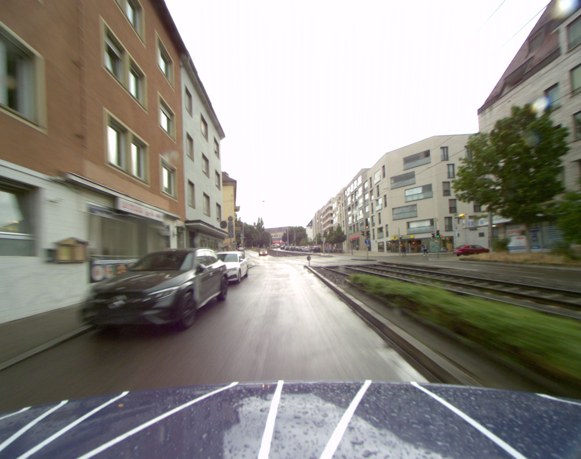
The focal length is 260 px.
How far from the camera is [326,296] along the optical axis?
27.8 feet

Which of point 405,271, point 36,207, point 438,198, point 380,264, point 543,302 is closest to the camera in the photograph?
point 36,207

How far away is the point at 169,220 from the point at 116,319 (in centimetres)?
992

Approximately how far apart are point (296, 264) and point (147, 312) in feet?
67.7

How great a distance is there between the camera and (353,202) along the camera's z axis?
74.8 m

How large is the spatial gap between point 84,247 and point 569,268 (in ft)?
72.2

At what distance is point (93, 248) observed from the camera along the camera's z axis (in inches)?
308

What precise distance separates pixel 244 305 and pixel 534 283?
10.6m

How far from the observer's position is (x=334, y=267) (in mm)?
21187

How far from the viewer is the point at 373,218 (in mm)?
59003

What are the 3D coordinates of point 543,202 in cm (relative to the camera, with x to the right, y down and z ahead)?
(1746, -179, 1878)

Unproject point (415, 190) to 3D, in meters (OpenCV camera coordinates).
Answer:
(21.37, -6.42, 46.11)

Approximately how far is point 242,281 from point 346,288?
19.6 feet

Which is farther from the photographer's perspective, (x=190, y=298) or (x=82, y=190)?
(x=82, y=190)

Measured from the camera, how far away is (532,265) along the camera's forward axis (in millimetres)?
16224

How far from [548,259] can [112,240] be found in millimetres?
24817

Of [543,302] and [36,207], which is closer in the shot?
[36,207]

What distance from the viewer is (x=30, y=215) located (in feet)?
19.8

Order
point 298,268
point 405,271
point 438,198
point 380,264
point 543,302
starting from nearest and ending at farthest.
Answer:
point 543,302 < point 405,271 < point 298,268 < point 380,264 < point 438,198

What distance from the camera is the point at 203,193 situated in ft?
64.4

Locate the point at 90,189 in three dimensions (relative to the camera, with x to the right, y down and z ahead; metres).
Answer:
(-5.91, -1.15, 7.54)

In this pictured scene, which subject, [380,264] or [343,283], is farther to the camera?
[380,264]

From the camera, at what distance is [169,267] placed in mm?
6899
